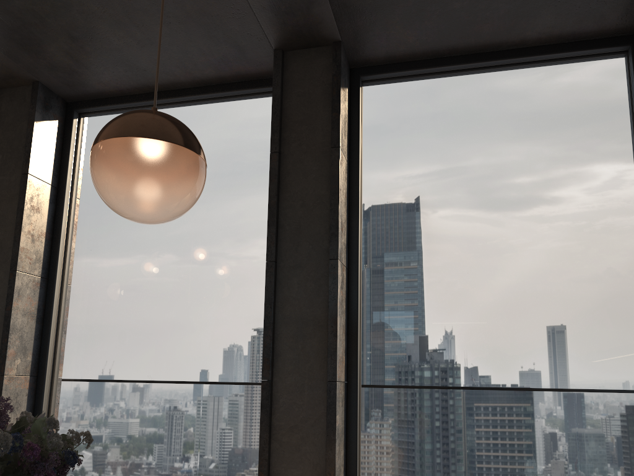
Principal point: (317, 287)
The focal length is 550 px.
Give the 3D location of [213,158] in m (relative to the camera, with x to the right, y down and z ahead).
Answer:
(-0.63, -0.79, 3.34)

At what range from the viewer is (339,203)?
2783 mm

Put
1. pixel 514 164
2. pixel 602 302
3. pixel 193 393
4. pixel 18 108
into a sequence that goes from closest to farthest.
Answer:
pixel 602 302, pixel 514 164, pixel 193 393, pixel 18 108

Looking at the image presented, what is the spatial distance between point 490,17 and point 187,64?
169cm

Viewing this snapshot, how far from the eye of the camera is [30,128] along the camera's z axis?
3.34 m

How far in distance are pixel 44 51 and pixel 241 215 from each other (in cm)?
142

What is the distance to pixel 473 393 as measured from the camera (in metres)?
2.74

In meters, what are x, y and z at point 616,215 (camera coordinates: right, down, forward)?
(1.49, -0.36, 2.73)

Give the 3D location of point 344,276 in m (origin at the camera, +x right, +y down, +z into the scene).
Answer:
(0.14, -0.06, 2.87)

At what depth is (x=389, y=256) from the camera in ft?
9.75

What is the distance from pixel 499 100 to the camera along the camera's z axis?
2.98 meters

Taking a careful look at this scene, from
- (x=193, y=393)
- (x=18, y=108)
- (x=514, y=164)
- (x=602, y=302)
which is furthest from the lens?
(x=18, y=108)

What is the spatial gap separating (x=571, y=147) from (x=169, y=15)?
216cm

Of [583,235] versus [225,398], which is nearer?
[583,235]

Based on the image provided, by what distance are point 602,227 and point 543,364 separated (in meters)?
0.75

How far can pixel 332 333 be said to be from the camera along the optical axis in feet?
8.75

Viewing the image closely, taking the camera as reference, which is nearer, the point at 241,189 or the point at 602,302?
the point at 602,302

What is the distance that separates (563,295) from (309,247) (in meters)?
1.29

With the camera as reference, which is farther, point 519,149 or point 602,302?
point 519,149

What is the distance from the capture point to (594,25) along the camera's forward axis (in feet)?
9.10

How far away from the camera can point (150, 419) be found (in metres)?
3.14

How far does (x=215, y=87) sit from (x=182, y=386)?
5.99 ft

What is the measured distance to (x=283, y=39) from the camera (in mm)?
2941
